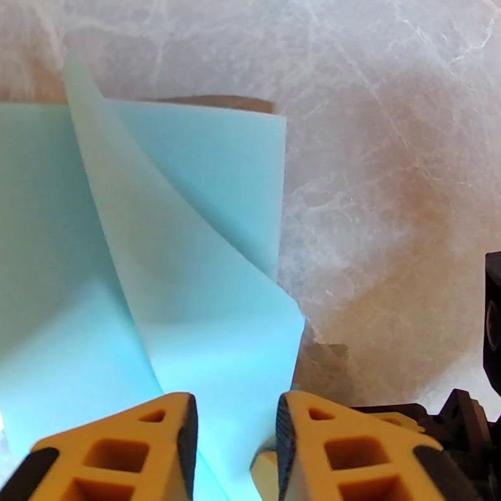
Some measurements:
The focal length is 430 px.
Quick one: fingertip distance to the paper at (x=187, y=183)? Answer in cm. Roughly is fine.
Roughly 6 cm.
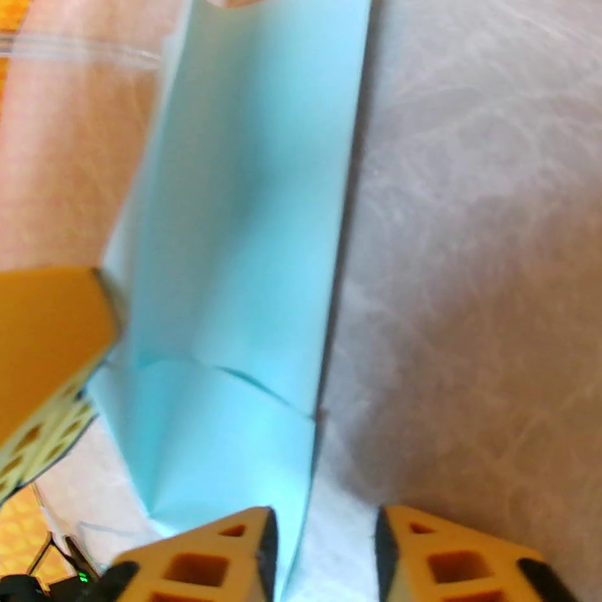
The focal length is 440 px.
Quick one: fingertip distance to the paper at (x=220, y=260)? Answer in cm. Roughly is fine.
Roughly 6 cm.
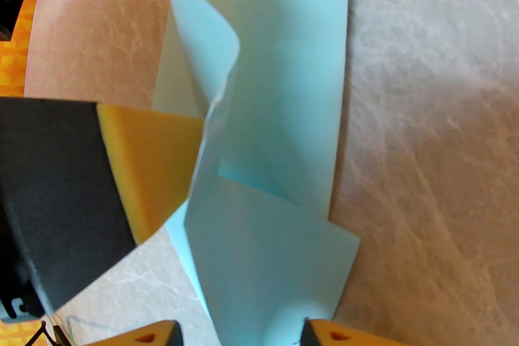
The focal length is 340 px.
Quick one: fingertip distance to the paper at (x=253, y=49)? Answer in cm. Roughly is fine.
Roughly 9 cm.
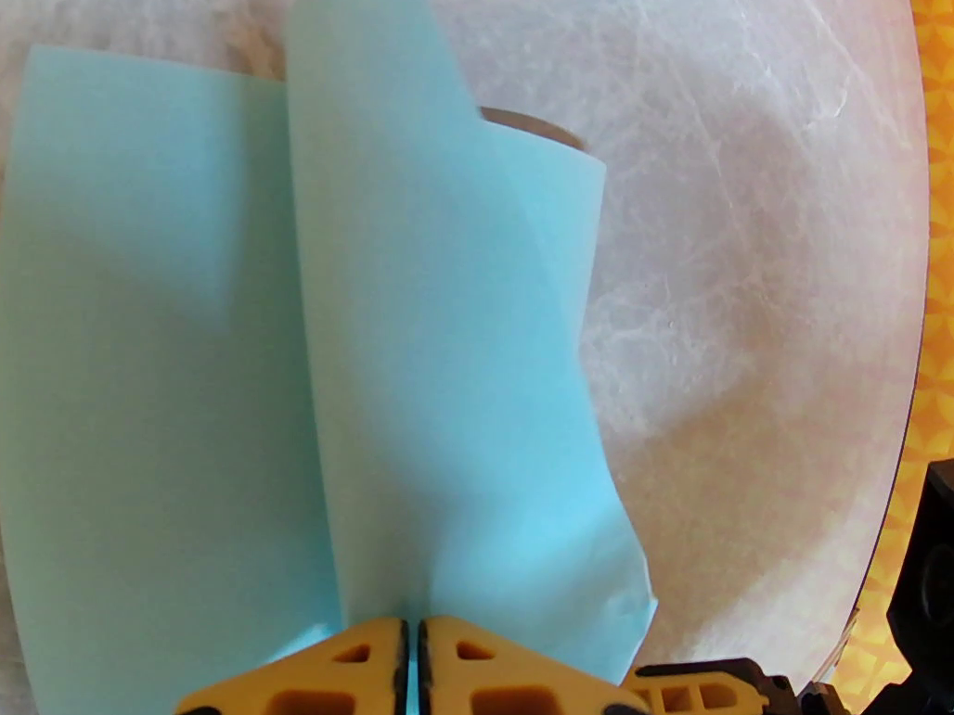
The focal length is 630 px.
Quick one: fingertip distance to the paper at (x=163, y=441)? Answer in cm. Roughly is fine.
Roughly 4 cm.
